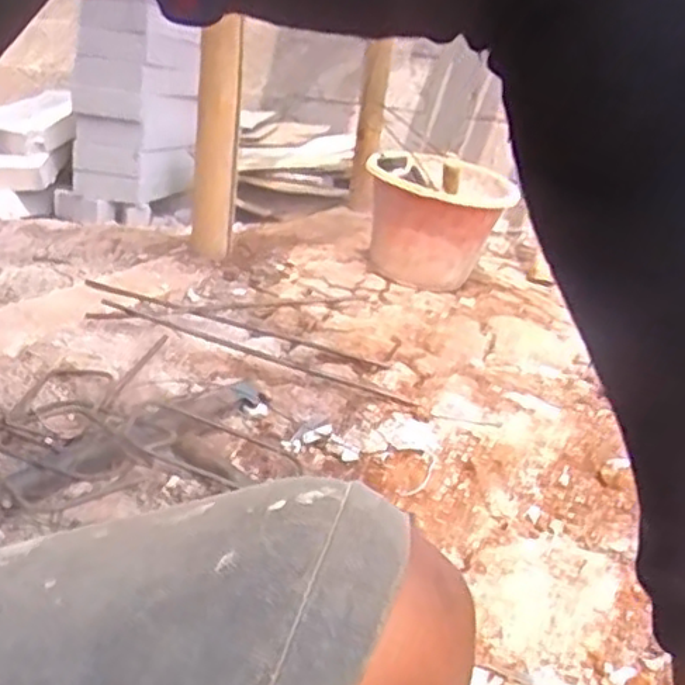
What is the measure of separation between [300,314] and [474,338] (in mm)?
285

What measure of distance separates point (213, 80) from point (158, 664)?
4.560 ft

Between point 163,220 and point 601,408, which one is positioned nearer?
point 601,408

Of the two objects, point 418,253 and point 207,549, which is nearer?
point 207,549

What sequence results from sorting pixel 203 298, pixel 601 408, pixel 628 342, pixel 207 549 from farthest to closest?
pixel 203 298 → pixel 601 408 → pixel 207 549 → pixel 628 342

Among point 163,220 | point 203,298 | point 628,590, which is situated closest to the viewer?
point 628,590

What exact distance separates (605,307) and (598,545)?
28.21 inches

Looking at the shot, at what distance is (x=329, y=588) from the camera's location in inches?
8.62

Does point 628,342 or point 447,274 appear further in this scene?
point 447,274

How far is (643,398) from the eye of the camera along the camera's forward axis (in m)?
0.205

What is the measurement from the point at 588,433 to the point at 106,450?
0.600m

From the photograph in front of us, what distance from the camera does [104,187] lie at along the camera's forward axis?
88.60 inches

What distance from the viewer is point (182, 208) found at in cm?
239.6

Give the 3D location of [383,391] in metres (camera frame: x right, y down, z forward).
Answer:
(0.054, 0.066, 1.093)

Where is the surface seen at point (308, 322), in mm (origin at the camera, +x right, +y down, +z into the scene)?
(-54, -30, 1275)

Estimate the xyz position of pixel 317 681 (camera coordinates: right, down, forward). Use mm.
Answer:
(-7, 91, 212)

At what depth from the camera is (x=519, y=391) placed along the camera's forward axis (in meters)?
1.139

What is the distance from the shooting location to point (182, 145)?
7.154 ft

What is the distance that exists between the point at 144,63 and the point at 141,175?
12.33 inches

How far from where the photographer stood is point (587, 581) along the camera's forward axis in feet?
2.623

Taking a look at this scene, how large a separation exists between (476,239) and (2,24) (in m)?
1.318

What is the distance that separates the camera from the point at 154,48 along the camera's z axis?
2.011 m

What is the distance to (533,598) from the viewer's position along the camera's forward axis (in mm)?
783
